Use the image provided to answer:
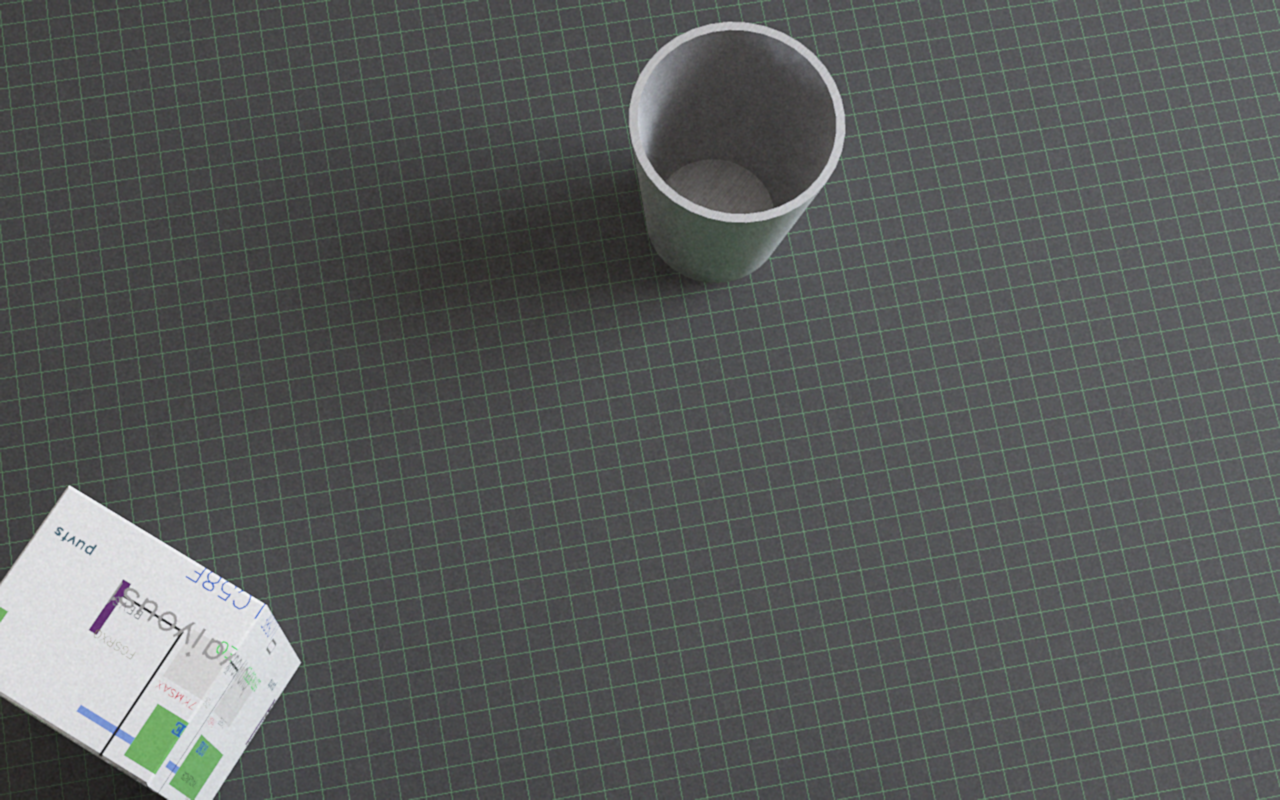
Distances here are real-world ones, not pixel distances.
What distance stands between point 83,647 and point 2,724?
0.411 ft

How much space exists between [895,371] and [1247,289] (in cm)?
14.8

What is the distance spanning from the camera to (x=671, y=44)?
30.48 inches

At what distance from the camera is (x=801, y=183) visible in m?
0.816

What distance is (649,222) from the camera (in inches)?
32.56

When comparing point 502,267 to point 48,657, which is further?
point 502,267

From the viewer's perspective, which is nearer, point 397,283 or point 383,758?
point 383,758

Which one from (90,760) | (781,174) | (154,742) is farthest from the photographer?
(781,174)

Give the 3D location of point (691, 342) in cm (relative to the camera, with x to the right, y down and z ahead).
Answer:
(2.0, -2.3, 84.5)

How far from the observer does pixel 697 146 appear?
0.852m

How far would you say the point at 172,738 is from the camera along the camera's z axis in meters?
0.679

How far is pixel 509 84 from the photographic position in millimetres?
872

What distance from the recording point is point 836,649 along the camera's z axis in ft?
2.672

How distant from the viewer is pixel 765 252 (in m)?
0.822

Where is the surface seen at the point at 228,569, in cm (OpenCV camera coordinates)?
(-15.5, 6.4, 81.0)

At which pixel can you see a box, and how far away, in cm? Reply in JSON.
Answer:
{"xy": [137, 650], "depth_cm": 68.6}

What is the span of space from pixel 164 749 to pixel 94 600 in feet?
0.176

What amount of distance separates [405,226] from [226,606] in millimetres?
214
